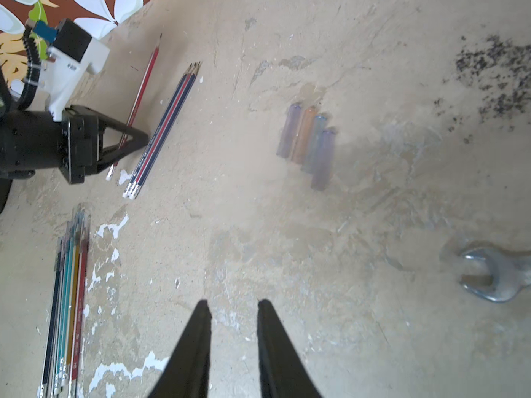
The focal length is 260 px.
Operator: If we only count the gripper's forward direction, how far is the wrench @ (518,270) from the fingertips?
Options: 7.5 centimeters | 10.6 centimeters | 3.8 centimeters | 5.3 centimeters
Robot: 3.8 centimeters
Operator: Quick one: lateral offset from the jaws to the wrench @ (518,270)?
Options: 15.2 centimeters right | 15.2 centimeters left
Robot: 15.2 centimeters right
